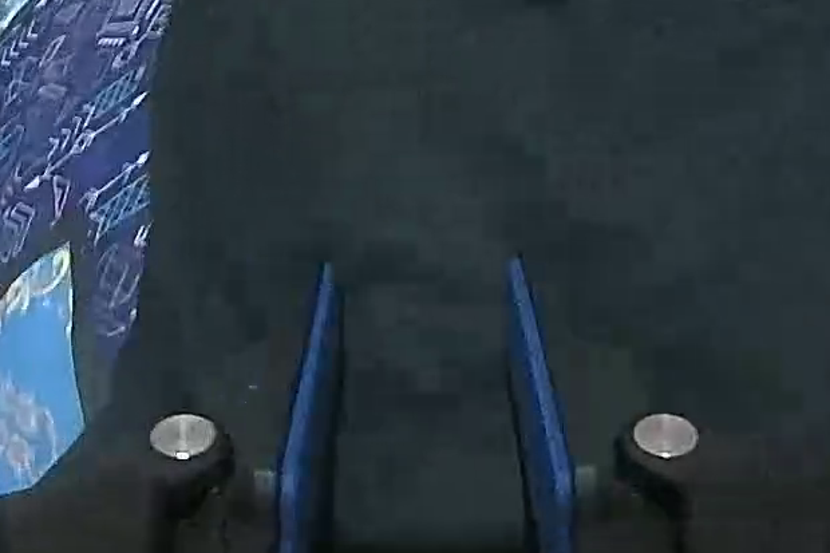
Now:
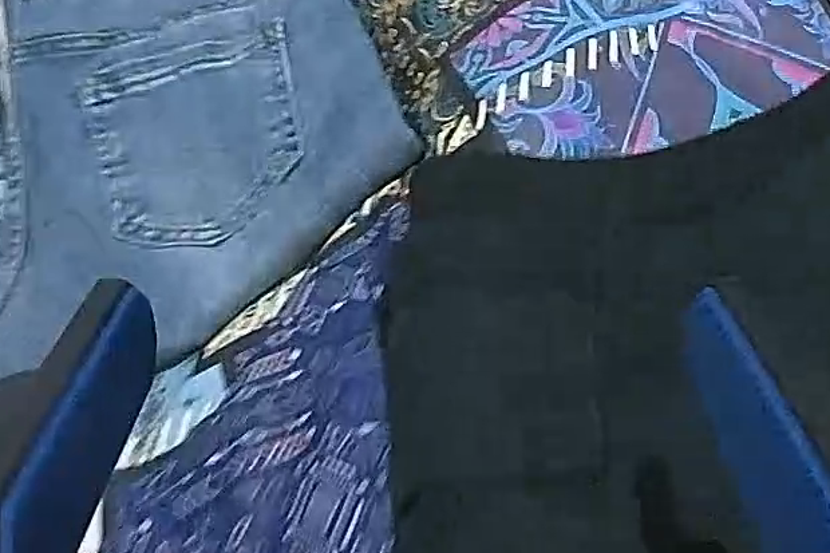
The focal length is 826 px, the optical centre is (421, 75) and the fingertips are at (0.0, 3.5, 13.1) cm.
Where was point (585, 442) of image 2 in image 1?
out of view
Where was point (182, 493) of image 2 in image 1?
[9, 45]
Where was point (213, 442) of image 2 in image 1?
out of view
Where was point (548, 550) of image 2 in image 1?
out of view
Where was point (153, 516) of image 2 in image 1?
out of view
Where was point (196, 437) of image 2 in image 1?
[31, 0]
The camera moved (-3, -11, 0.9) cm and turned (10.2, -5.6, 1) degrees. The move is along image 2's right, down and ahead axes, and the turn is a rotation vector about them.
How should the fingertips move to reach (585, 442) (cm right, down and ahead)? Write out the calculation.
Match in image 1: out of view, so can't triangulate
Depth by eye ≈ 17.2 cm
Right of the camera ≈ 3.7 cm
Down from the camera ≈ 8.3 cm
From the fingertips = (right, down, depth) - fingertips = (3.7, 8.3, 17.2) - (0.0, 3.5, 13.1) = (3.7, 4.8, 4.1) cm
Between the fingers? no
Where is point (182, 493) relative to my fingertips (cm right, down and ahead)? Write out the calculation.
Match in image 1: (9, 45)
Lens distortion: too large to triangulate
Depth by eye ≈ 25.8 cm
Right of the camera ≈ -8.5 cm
Down from the camera ≈ 14.9 cm
From the fingertips = (right, down, depth) - fingertips = (-8.5, 14.9, 25.8) - (0.0, 3.5, 13.1) = (-8.5, 11.4, 12.7) cm
Between the fingers? no
